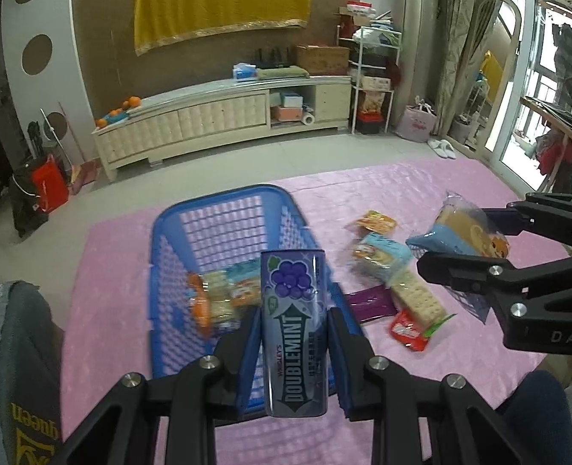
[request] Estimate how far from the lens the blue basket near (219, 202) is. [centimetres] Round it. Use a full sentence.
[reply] The distance between the lens and the blue basket near (219, 202) is 34 cm.
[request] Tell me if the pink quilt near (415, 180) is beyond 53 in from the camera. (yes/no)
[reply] no
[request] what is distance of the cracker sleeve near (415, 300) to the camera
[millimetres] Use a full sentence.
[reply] Relative to the camera, the cracker sleeve near (415, 300) sits at a depth of 337 mm.
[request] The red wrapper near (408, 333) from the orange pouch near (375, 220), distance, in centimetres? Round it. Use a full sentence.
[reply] The direct distance between the red wrapper near (408, 333) and the orange pouch near (375, 220) works out to 22 cm.
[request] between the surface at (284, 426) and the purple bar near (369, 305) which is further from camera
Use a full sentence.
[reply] Depth comparison of the surface at (284, 426) and the purple bar near (369, 305): the farther is the purple bar near (369, 305).
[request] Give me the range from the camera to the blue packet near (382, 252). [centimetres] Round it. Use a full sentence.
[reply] From the lens, the blue packet near (382, 252) is about 37 cm away.
